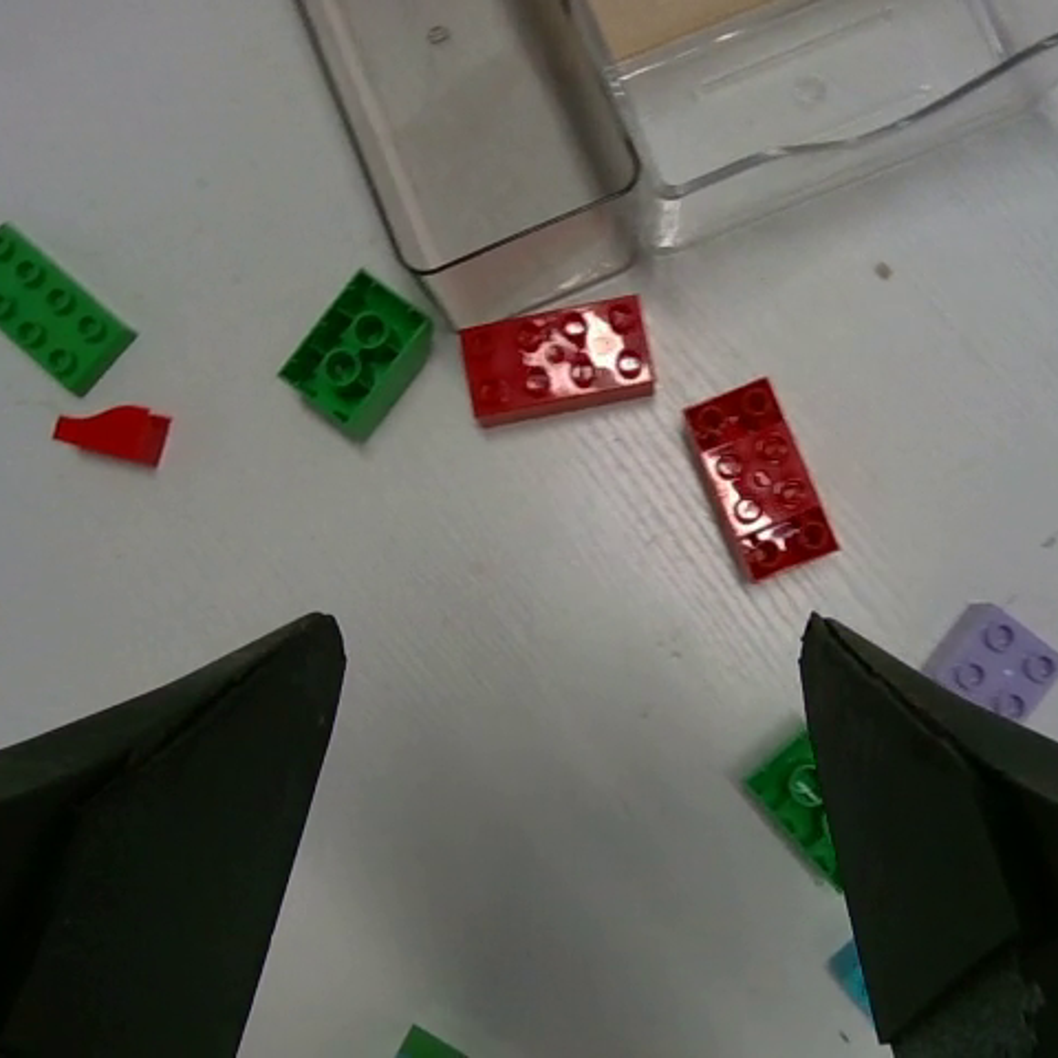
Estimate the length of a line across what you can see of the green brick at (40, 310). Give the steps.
True span ≈ 3.1 cm
Edges: (13, 342), (70, 277)
Span in pixels = √((70 - 13)² + (342 - 277)²) = 86 px
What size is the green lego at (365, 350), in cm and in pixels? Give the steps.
True span ≈ 4.9 cm
Edges: (320, 411), (403, 300)
Span in pixels = √((403 - 320)² + (411 - 300)²) = 139 px
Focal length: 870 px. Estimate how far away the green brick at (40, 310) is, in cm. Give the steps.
Depth = focal length · true span / span in pixels = 870 · 3.1 / 86 = 31.4 cm
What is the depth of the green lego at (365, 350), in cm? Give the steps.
Depth = focal length · true span / span in pixels = 870 · 4.9 / 139 = 30.7 cm
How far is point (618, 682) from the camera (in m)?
0.303
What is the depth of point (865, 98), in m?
0.316
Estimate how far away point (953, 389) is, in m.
0.307
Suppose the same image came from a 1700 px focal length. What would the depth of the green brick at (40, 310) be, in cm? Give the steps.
Depth = focal length · true span / span in pixels = 1700 · 3.1 / 86 = 61.3 cm
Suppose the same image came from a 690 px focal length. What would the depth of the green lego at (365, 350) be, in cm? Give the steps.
Depth = focal length · true span / span in pixels = 690 · 4.9 / 139 = 24.3 cm
